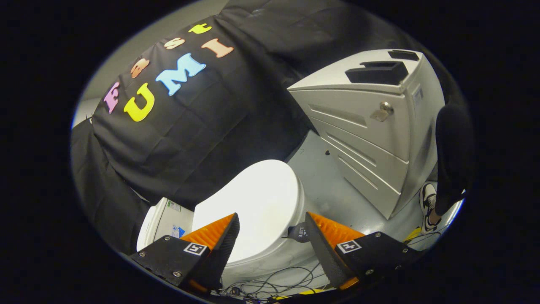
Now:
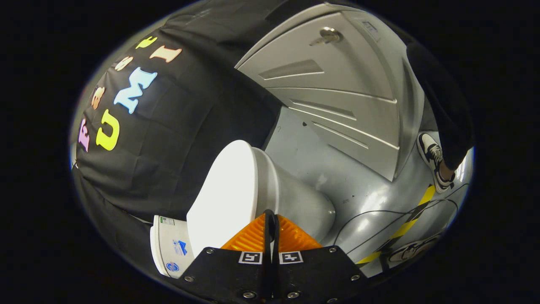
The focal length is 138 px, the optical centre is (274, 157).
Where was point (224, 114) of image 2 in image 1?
[257, 123]
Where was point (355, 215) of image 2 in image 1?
hidden
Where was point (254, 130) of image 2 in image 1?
[279, 146]
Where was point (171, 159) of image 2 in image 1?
[194, 150]
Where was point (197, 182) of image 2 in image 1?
[210, 178]
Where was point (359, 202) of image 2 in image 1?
hidden
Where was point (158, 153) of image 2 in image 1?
[183, 141]
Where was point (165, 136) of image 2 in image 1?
[196, 127]
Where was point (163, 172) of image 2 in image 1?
[181, 159]
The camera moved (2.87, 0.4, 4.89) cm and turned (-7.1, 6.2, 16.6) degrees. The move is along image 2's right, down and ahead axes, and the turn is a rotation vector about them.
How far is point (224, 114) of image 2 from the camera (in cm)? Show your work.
Same point in image 1: (257, 123)
Lens distortion: too large to triangulate
Depth by eye ≈ 90.5 cm
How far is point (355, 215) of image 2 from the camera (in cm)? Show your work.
Same point in image 1: hidden, so can't triangulate
Depth by eye ≈ 33.5 cm
